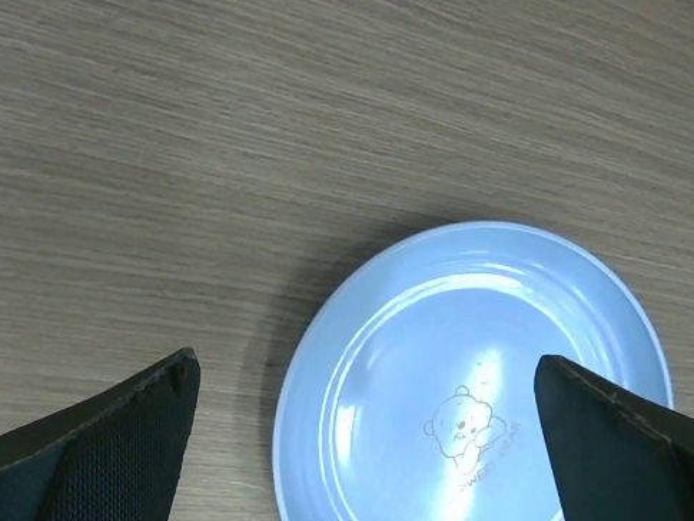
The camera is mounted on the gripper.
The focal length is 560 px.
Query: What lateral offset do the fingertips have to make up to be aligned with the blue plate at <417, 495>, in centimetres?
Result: Right by 1.9 centimetres.
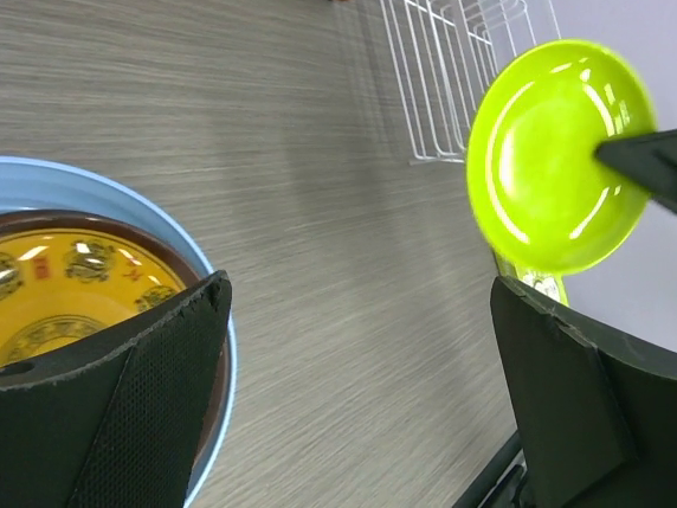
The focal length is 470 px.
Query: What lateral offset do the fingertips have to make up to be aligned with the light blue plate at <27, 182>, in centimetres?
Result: Left by 16.1 centimetres.
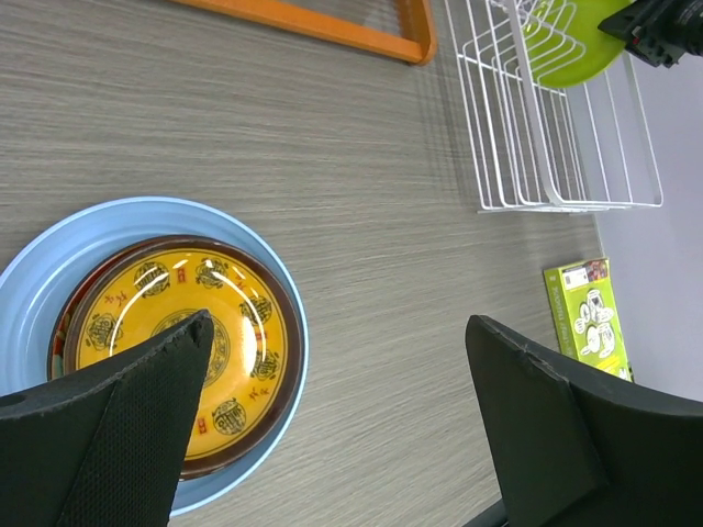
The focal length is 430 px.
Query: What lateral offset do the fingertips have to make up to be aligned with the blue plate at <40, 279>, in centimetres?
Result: Left by 17.6 centimetres.
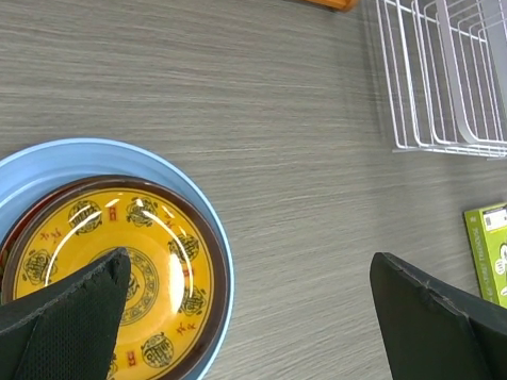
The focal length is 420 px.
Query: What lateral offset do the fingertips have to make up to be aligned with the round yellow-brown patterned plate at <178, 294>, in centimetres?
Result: Left by 6.0 centimetres.
